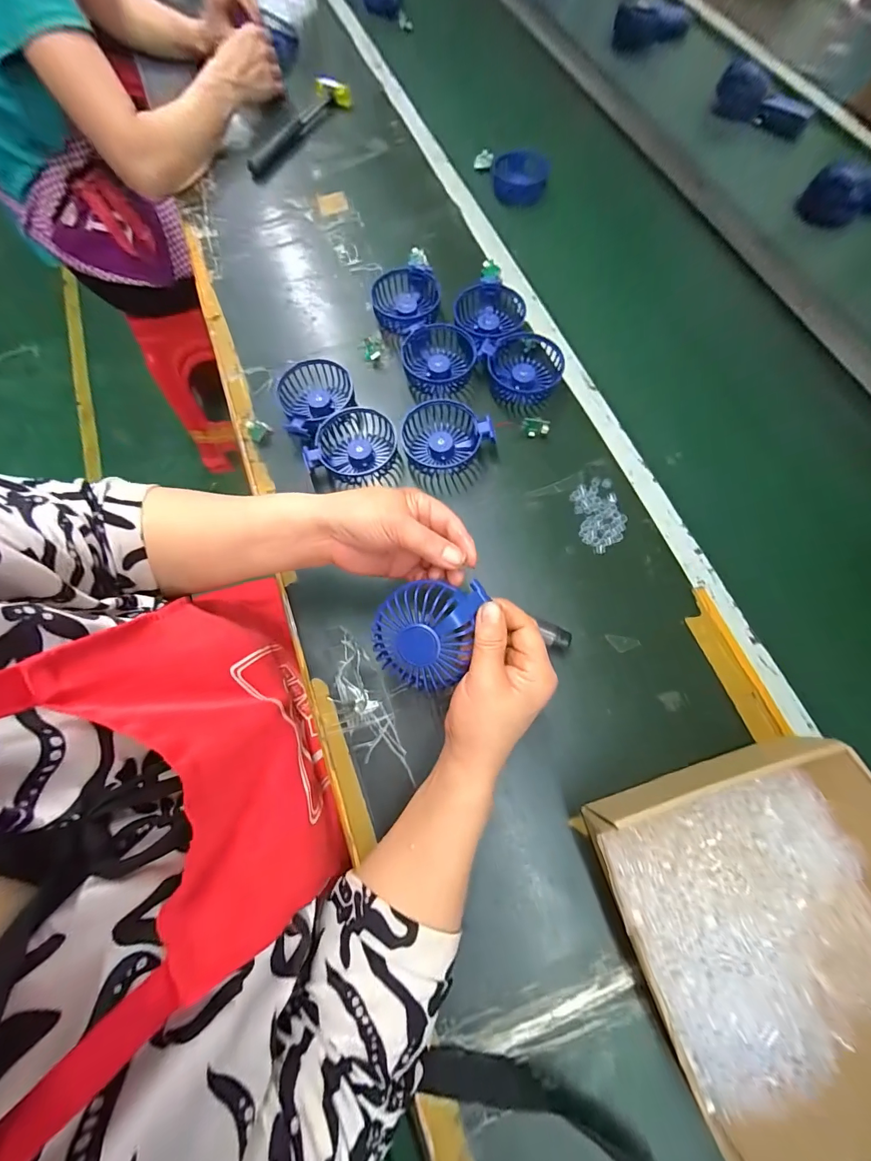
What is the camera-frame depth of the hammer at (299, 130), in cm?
65.0
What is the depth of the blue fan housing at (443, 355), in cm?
48.6
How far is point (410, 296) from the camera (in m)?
0.499
